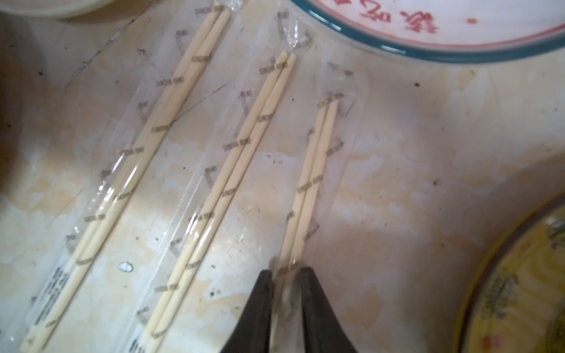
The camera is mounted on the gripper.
### Horizontal and vertical move so the jaws point at the tan stick seen at (179, 93), in mm?
Left: 56 mm, up: 77 mm.

### Horizontal and vertical move so the jaws point at the packaging seen at (242, 251), in mm?
Left: 22 mm, up: 9 mm.

### The tan stick seen at (179, 93) — how far ahead of the fingertips along the approach axis, in mm?
47 mm.

### Distance from the jaw tips to the packaging seen at (242, 251) along the approach axis, in mm?
11 mm.

